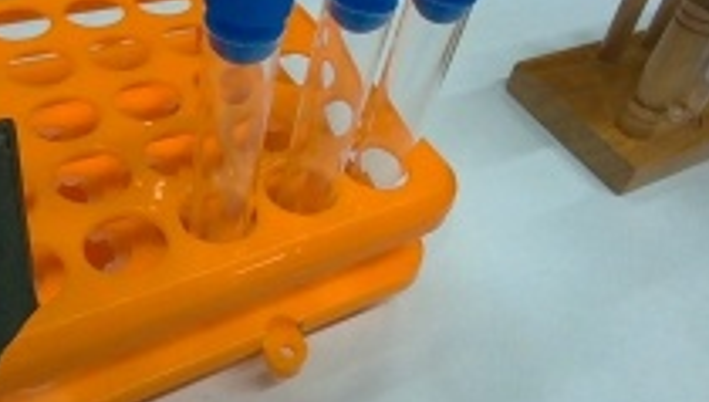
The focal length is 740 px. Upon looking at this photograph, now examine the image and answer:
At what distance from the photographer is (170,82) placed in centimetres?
20.1

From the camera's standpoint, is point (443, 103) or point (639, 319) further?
point (443, 103)

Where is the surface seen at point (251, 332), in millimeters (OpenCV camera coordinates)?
(-25, 32, 184)

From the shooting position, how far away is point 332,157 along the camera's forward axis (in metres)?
0.171

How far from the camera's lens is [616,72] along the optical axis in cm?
31.1

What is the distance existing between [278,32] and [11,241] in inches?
2.41

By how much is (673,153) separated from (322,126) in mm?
174

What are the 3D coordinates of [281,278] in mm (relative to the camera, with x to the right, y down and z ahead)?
(-17, 18, 174)

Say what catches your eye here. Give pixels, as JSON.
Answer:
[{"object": "orange rack", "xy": [32, 160]}]

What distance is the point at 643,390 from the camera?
0.223 metres

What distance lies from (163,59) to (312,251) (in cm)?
7.7

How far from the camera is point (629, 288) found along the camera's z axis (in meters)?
0.250

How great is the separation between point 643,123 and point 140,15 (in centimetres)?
18.5

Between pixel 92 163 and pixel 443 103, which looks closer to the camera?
pixel 92 163

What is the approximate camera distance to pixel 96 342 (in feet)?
0.498

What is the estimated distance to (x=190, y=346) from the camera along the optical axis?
17.5 cm

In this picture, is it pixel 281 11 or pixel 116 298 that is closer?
pixel 281 11

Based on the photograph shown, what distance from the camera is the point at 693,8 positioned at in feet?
0.799
